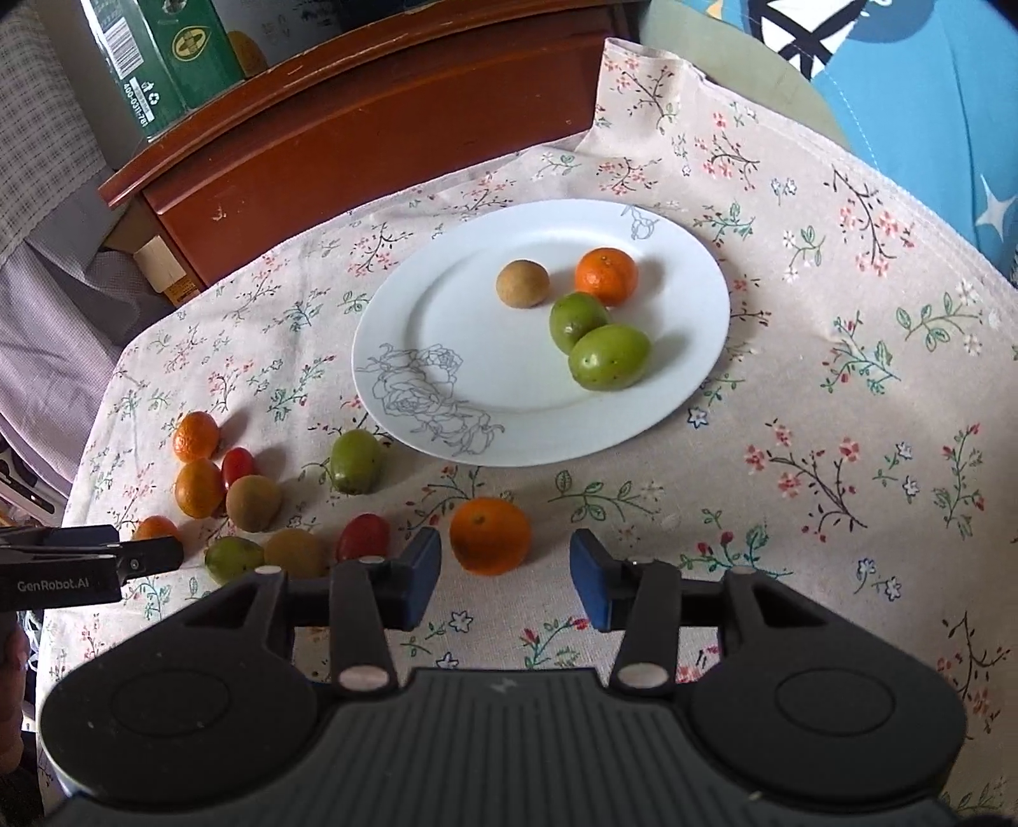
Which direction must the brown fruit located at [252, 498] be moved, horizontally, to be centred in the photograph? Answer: right
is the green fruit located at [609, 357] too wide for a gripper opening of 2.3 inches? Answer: nope
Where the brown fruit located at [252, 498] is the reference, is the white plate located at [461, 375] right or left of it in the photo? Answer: right
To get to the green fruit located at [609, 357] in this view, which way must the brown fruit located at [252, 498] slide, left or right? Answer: right
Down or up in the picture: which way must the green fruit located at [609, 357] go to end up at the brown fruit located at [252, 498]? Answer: down
